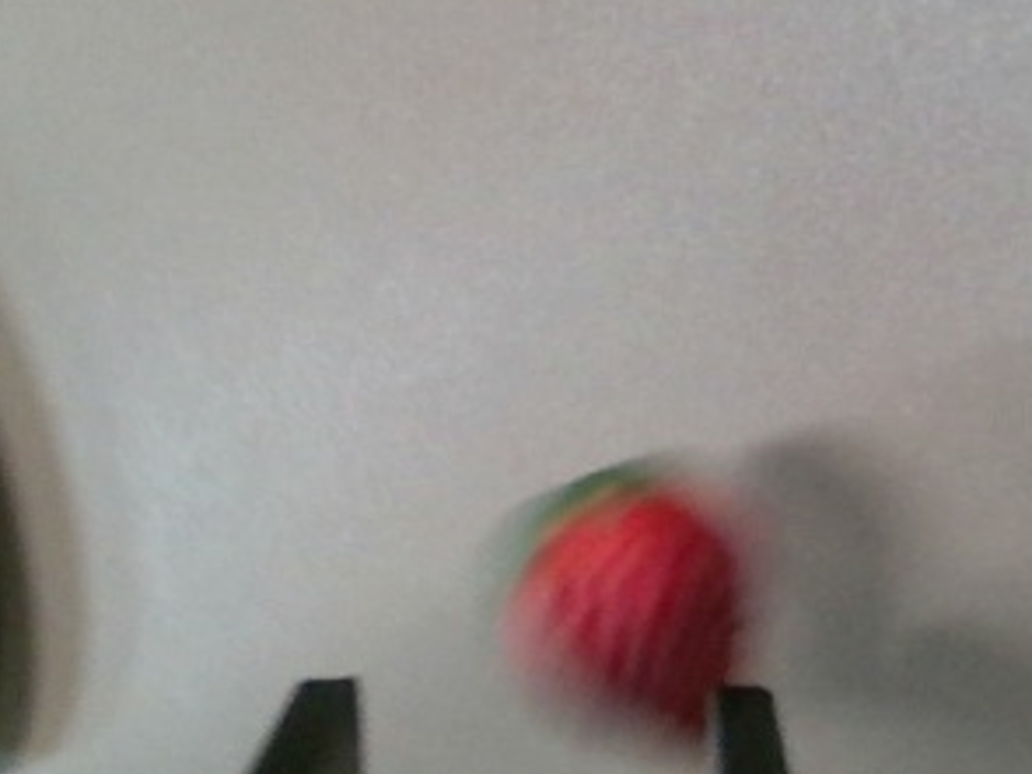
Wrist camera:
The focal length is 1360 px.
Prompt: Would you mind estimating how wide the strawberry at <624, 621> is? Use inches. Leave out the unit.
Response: 1.2

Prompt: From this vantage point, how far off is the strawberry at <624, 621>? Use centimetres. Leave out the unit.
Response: 17.4

